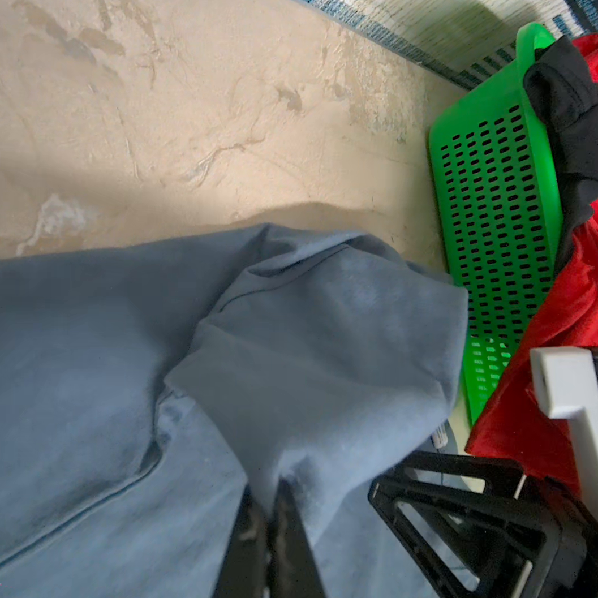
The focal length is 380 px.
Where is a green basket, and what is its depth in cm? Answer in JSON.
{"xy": [492, 162], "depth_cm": 30.8}
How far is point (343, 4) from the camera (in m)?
0.32
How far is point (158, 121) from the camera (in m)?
0.18
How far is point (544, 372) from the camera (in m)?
0.18
